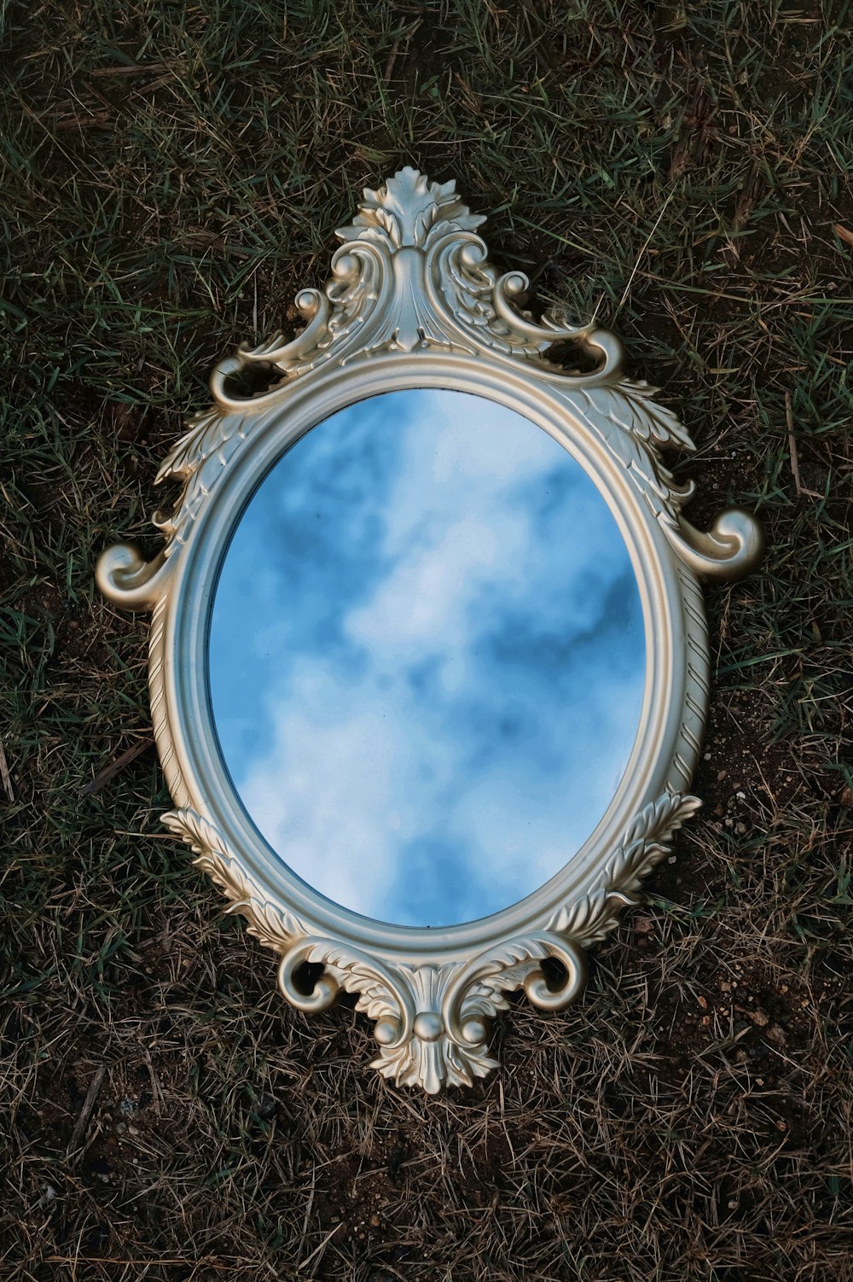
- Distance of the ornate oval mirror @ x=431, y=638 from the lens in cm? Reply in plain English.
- The camera is separated from the ornate oval mirror @ x=431, y=638 by 72.1 cm.
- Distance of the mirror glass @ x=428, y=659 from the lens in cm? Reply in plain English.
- The camera is separated from the mirror glass @ x=428, y=659 by 72.0 cm.
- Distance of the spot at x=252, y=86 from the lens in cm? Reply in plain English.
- The camera is separated from the spot at x=252, y=86 by 78.4 cm.
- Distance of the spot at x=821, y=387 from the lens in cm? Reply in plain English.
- The camera is separated from the spot at x=821, y=387 by 75.3 cm.
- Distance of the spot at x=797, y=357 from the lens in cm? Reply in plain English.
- The camera is separated from the spot at x=797, y=357 by 75.0 cm.
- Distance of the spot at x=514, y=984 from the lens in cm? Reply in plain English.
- The camera is separated from the spot at x=514, y=984 by 70.9 cm.
